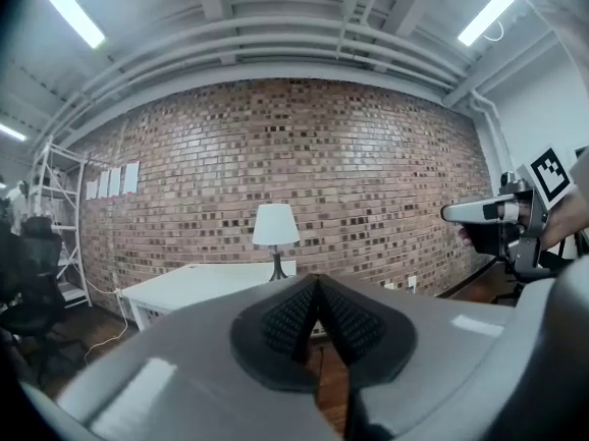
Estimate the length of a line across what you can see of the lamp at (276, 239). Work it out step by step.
True size ≈ 16.7 cm
Opposite edges: (259, 245), (297, 234)
Size in the image = √((297 − 259)² + (245 − 234)²) = 40 px
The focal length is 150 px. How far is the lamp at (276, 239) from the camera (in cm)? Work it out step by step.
Distance from the camera = focal length × true size / size in the image = 150 × 16.7 / 40 = 62.6 cm
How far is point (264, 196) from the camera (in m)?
1.073
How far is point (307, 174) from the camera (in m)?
1.140
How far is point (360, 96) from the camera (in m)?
1.334
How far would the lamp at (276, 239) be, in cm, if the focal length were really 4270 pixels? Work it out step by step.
Distance from the camera = focal length × true size / size in the image = 4270 × 16.7 / 40 = 1782.7 cm
